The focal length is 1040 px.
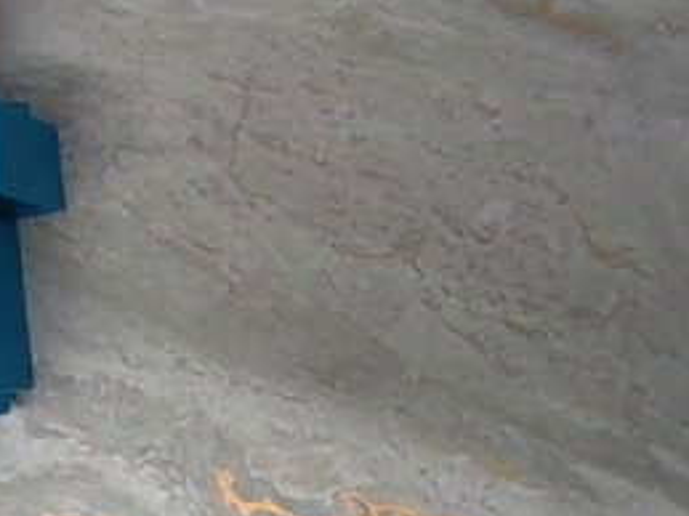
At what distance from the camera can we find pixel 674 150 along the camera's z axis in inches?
8.15

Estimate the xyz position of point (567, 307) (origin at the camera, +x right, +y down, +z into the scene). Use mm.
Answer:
(42, 10, 208)

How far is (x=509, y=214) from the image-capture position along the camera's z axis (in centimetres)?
21.1

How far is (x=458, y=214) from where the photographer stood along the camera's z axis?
21.2 centimetres

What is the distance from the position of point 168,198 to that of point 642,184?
0.095 meters

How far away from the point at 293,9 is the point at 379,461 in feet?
0.313

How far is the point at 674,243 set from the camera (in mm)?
206

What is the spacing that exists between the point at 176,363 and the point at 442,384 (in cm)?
5.6

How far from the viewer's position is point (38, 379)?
0.224 meters

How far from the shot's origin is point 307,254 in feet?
0.710

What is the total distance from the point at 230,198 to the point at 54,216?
4.1 centimetres

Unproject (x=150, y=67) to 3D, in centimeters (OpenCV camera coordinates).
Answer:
(-4.3, -4.1, 22.5)

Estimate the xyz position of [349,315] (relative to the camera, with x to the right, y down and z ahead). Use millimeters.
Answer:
(1, 12, 214)

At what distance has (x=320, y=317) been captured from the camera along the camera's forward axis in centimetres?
21.5

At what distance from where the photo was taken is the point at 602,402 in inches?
8.08

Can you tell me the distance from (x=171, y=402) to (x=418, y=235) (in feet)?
0.205

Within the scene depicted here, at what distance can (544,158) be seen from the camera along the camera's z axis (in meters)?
0.210

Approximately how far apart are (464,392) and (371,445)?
2.1cm
